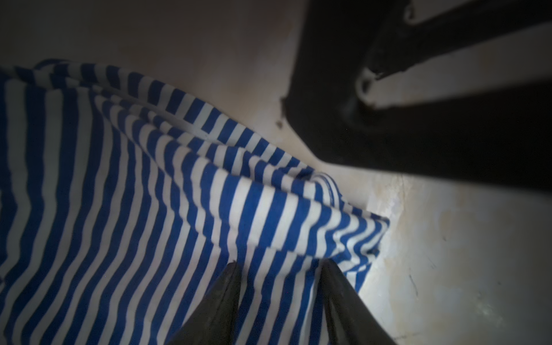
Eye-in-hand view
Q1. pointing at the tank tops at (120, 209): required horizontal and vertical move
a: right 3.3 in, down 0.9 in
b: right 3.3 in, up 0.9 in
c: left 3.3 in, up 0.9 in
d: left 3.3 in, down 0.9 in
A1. c

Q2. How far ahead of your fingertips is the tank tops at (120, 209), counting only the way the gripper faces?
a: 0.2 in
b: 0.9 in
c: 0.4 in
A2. b

